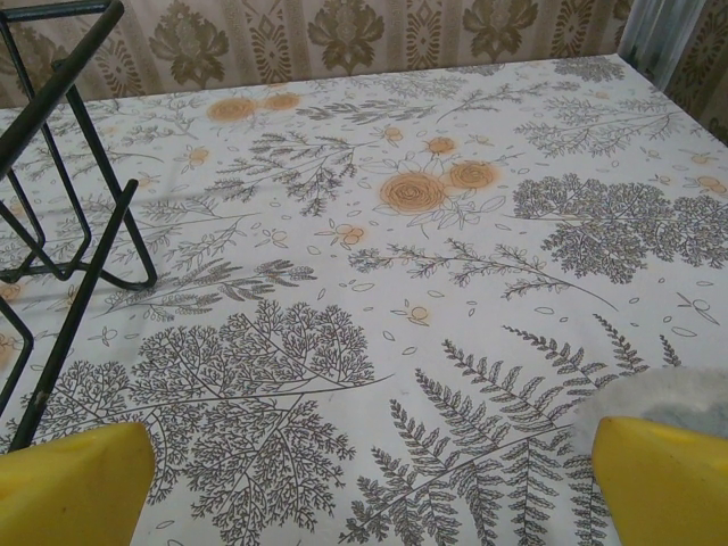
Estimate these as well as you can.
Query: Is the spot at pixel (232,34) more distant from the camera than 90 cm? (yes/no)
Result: No
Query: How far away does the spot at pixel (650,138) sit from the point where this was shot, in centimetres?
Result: 30 cm
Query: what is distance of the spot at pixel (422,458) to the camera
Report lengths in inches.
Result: 7 in
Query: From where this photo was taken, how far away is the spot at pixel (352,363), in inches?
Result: 8 in
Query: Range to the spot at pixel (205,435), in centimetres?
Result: 18 cm
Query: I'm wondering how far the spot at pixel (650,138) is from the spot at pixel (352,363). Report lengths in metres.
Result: 0.26 m
